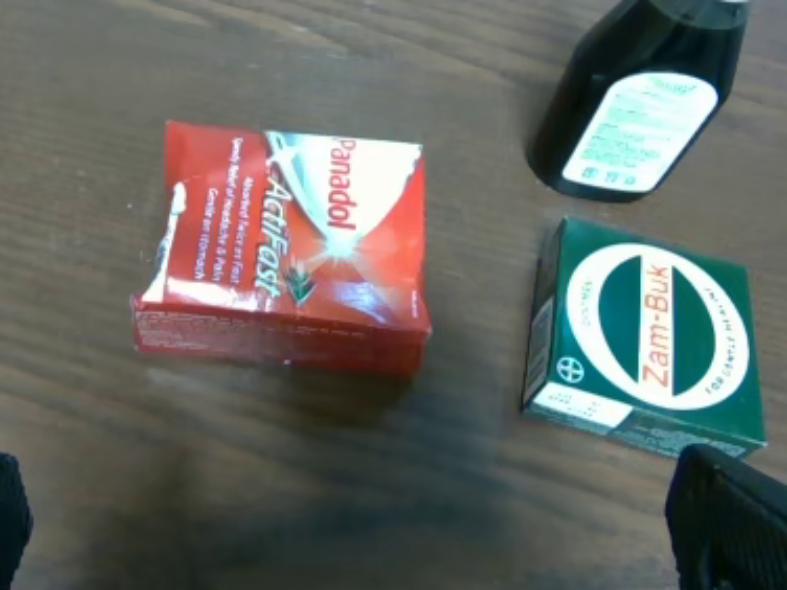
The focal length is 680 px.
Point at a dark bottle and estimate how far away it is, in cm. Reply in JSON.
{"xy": [651, 65], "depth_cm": 20.8}
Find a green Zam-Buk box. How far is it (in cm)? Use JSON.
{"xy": [645, 331], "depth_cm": 20.1}
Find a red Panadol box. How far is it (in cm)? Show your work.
Location: (287, 247)
Edge pixels: (162, 236), (424, 261)
Size in the image = sqrt((424 - 162)**2 + (261 - 236)**2) = 263 px
Physical size ~ 7.7 cm
Depth = focal length * physical size / size in the image = 680 * 7.7 / 263 = 19.9 cm
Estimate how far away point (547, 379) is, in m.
0.194
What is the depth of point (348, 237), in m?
0.203
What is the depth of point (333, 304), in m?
0.192
